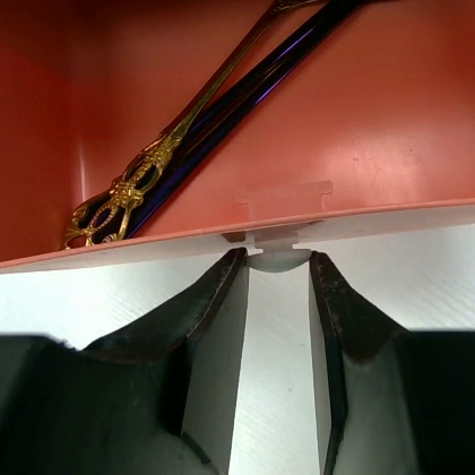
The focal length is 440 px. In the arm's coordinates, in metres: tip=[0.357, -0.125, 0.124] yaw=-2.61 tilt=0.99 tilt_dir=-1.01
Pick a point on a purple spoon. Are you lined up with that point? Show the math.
Purple spoon: pixel (281, 50)
Where the gripper would land, going straight down: (286, 260)
Offset right in the picture ≈ -0.001 m
Offset up in the picture ≈ 0.090 m
Picture right, in the arm's axes = (cos(yaw), sin(yaw)) = (cos(-2.61), sin(-2.61)) = (-0.862, -0.507)
Picture up, in the arm's axes = (-sin(yaw), cos(yaw)) = (0.507, -0.862)
Move = offset right · picture right + offset up · picture up = -0.001 · (-0.862, -0.507) + 0.090 · (0.507, -0.862) = (0.046, -0.077) m
Goal = tip + move = (0.357, -0.125) + (0.046, -0.077) = (0.403, -0.202) m
Distance to move = √(0.046² + (-0.077)²) = 0.090 m
Lined up (within 0.02 m)? 0.090 ≥ 0.02, so no
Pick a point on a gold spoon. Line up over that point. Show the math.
Gold spoon: pixel (164, 153)
Where the gripper would land, going straight down: (286, 260)
Offset right in the picture ≈ -0.050 m
Offset up in the picture ≈ 0.045 m
Picture right, in the arm's axes = (cos(yaw), sin(yaw)) = (cos(-2.61), sin(-2.61)) = (-0.862, -0.507)
Picture up, in the arm's axes = (-sin(yaw), cos(yaw)) = (0.507, -0.862)
Move = offset right · picture right + offset up · picture up = -0.050 · (-0.862, -0.507) + 0.045 · (0.507, -0.862) = (0.066, -0.013) m
Goal = tip + move = (0.357, -0.125) + (0.066, -0.013) = (0.423, -0.138) m
Distance to move = √(0.066² + (-0.013)²) = 0.067 m
Lined up to begin with (within 0.02 m)? 0.067 ≥ 0.02, so no
